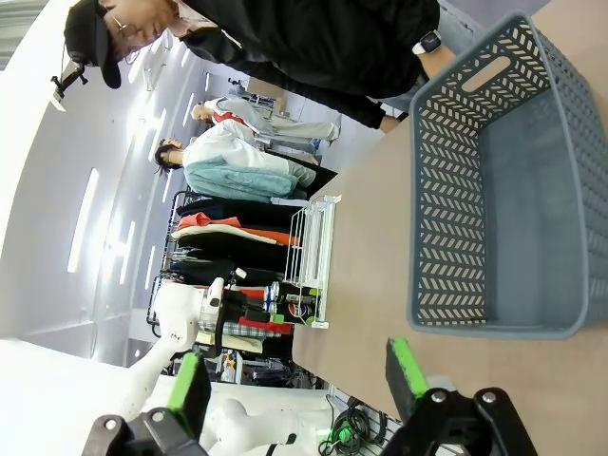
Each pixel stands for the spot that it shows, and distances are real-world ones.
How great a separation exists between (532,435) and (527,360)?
0.337ft

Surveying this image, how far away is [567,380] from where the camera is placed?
0.936ft

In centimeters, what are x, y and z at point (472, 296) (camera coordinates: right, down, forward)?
(23.4, 7.8, 42.3)

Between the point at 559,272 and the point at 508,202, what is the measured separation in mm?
136

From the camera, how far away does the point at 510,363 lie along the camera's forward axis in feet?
1.310

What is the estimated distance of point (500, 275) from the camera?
425 millimetres

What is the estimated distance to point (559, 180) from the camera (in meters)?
0.345

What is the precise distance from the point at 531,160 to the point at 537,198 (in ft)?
0.184

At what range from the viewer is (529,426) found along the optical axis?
1.059ft

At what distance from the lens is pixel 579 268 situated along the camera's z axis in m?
0.299

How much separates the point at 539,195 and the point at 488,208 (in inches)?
3.32

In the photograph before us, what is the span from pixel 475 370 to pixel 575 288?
238 mm

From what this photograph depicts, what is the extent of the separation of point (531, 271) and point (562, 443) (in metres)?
0.225

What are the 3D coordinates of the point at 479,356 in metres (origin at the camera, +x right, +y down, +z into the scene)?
(0.286, 0.187, 0.478)

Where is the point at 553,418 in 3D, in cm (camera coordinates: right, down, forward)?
(29.9, 21.1, 28.7)

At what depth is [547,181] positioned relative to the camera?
0.365 metres

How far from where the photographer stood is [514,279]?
40.2cm

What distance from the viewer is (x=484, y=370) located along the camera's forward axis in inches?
17.90
